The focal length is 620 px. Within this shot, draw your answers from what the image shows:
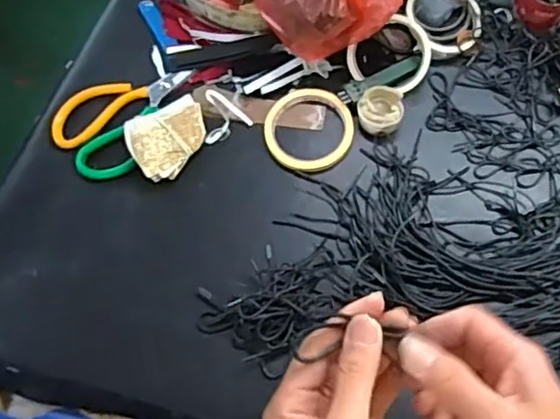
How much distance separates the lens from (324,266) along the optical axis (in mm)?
628

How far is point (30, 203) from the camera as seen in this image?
67.5 cm

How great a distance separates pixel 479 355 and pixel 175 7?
1.834 ft

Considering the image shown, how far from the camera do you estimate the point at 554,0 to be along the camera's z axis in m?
0.62

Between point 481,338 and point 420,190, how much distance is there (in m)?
0.33

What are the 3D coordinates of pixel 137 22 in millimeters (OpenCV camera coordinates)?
(-164, -221, 744)

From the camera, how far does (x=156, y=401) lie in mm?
625

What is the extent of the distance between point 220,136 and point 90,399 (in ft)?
0.90

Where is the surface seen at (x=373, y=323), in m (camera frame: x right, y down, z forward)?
(0.050, 0.057, 0.329)

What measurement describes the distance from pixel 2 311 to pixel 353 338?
42.7 cm

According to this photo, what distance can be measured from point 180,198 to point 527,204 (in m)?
0.35

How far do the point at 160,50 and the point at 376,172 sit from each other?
0.932 feet

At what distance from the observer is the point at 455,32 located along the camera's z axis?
27.77 inches

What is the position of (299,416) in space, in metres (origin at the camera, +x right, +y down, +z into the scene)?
(0.012, 0.099, 0.326)

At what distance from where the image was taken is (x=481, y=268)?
1.961 ft

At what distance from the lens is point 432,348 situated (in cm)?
32.2

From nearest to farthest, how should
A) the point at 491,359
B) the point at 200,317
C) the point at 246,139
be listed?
the point at 491,359
the point at 200,317
the point at 246,139

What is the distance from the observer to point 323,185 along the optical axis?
66.1 cm

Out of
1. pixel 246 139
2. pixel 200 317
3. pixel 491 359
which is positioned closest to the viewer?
pixel 491 359

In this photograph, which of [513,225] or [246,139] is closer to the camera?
[513,225]

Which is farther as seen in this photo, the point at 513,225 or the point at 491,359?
the point at 513,225

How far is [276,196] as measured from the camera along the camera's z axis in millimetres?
661
